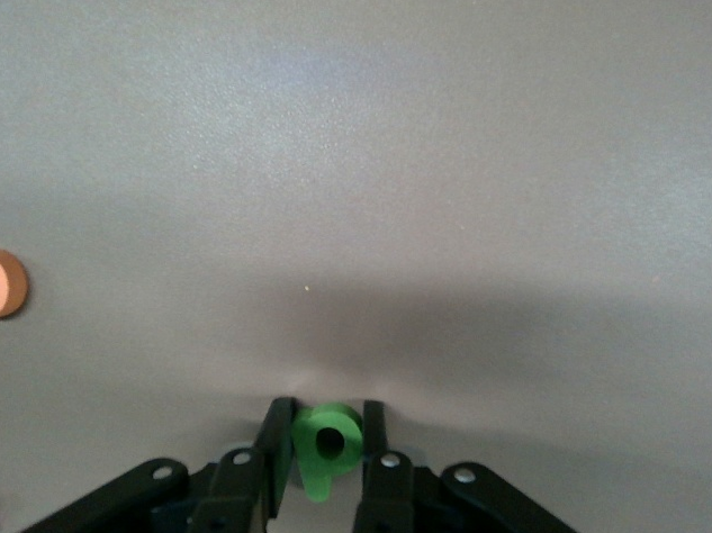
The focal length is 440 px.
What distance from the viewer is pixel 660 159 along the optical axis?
0.146 meters

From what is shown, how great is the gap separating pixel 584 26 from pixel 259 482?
0.170 m

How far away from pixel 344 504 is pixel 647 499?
112 mm

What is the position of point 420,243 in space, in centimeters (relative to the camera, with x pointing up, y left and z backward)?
(0.8, -2.2, -15.1)

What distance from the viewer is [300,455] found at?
0.148 metres

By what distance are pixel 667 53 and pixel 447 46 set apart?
7.3 cm

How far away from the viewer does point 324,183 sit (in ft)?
0.491

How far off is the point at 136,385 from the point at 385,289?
0.098m

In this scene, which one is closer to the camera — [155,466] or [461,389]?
[155,466]

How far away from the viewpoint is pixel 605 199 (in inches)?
5.82

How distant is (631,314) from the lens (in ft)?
0.497

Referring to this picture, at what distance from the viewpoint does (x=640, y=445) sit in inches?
6.15

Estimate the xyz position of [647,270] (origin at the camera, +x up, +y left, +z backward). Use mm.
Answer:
(-1, -101, -150)

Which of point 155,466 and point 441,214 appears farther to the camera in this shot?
point 441,214

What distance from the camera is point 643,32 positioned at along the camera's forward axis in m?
0.142

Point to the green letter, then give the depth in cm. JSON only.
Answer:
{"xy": [325, 444], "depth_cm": 15.1}

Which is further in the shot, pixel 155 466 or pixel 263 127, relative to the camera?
pixel 263 127

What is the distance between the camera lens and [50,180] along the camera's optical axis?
152 mm
